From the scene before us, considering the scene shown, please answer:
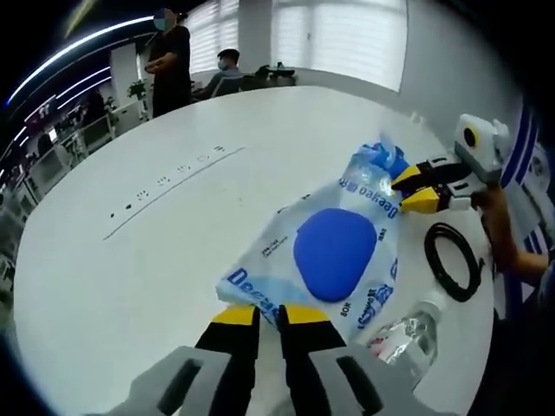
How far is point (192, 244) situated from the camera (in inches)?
7.27

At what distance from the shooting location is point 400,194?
206mm

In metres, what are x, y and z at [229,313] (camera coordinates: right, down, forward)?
(-0.025, 0.053, 0.093)

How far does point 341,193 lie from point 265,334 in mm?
183

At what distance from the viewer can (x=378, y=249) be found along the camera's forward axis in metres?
0.174

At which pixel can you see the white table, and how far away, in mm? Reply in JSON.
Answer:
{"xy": [130, 261], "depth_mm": 163}

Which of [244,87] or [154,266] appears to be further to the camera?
[244,87]

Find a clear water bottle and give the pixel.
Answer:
(406, 334)

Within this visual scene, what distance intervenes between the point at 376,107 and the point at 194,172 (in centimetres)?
115.9

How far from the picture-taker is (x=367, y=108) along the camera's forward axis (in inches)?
30.21

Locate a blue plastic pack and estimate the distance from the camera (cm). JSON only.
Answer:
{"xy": [377, 162], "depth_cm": 22.1}

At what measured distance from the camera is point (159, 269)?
0.529ft

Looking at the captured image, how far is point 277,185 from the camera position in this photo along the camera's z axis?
25.4 cm

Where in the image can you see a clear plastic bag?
(277,251)

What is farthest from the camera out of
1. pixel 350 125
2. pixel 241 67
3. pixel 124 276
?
pixel 241 67

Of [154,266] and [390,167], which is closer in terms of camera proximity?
[154,266]

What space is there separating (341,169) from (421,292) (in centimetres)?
23.1

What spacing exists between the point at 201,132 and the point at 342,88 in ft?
6.847

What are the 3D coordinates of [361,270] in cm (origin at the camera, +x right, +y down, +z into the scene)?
(8.2, 4.8, 15.4)

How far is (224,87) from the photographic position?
1.650m

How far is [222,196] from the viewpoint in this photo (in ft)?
0.778
